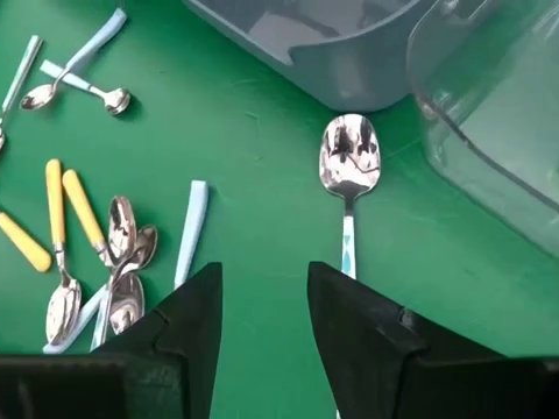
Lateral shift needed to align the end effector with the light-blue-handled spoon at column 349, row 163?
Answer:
right by 7.2 cm
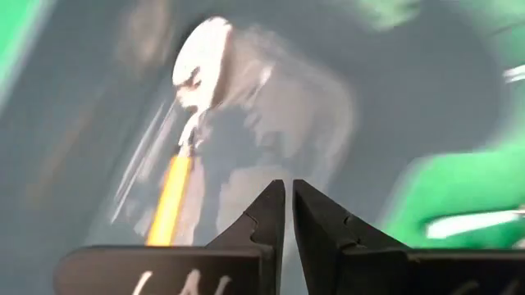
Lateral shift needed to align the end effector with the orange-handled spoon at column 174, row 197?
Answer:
left by 8.0 cm
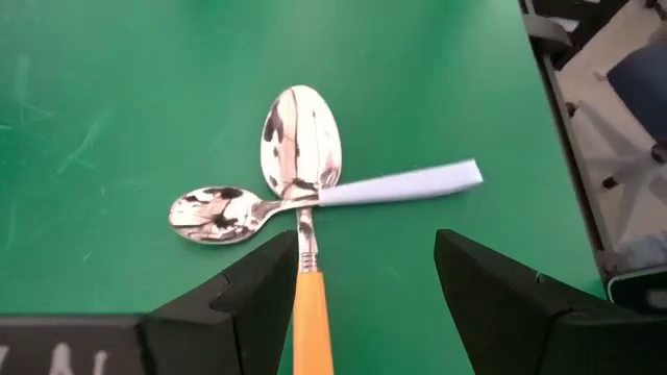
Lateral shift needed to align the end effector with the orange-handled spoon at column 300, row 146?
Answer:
left by 2.8 cm
